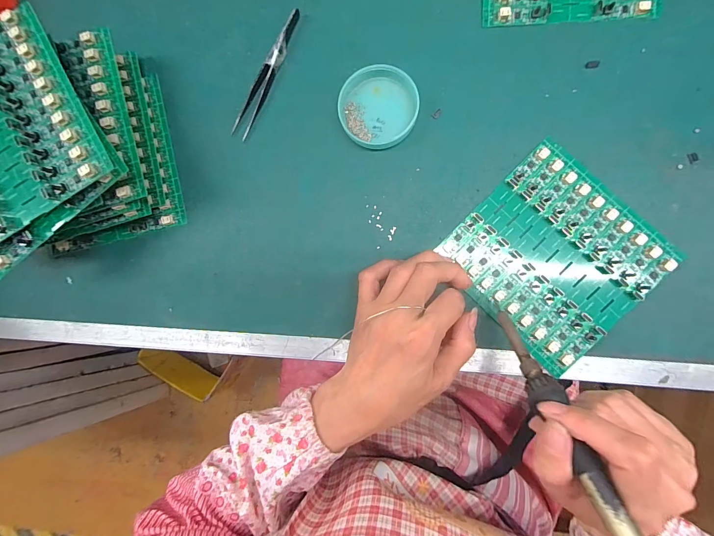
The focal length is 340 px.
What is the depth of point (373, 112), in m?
0.28
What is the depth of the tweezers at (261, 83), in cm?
29.8
